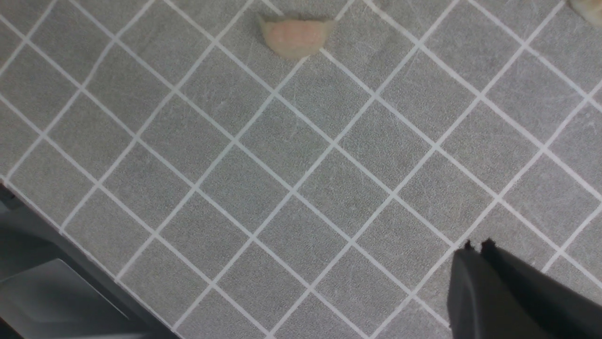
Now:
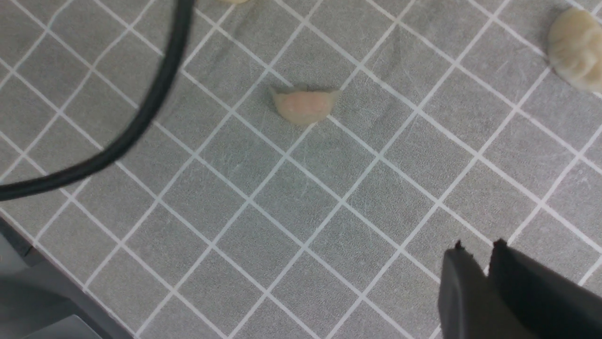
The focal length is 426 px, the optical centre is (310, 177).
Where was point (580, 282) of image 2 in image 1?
[576, 232]
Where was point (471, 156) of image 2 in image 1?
[473, 97]
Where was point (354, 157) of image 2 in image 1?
[348, 96]
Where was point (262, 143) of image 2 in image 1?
[248, 78]
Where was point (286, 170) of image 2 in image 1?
[274, 109]
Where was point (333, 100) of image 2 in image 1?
[327, 31]
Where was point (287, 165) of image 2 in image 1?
[276, 103]
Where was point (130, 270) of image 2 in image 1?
[109, 212]
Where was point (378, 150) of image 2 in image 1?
[374, 89]
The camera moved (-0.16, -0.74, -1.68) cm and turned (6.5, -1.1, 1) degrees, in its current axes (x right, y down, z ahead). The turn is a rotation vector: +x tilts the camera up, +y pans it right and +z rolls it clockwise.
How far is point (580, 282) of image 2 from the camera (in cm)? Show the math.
In image 1: (576, 232)
Lens distortion: small
Without the rotation = (576, 232) rotated by (-6.5, 1.1, -1) degrees = (595, 278)
Disparity in x = 595 − 580 = 15 px
Pixels from centre = 595 − 310 = 285 px
Depth = (focal length × move right − pixels from centre × move ahead) / disparity = (426 × (-0.16) − 285 × (-1.68)) / 15 = (-68.16 − (-478.8)) / 15 = 410.64 / 15 = 27.4 cm
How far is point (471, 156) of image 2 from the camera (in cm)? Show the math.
In image 1: (473, 97)
Lens distortion: small
Without the rotation = (473, 97) rotated by (-6.5, 1.1, -1) degrees = (479, 143)
Disparity in y = 143 − 156 = -13 px
Pixels from centre = 143 − 177 = -34 px
Depth = (focal length × move down − pixels from centre × move ahead) / disparity = (426 × (-0.74) − (-34) × (-1.68)) / (-13) = (-315.24 − 57.12) / (-13) = -372.36 / (-13) = 28.6 cm
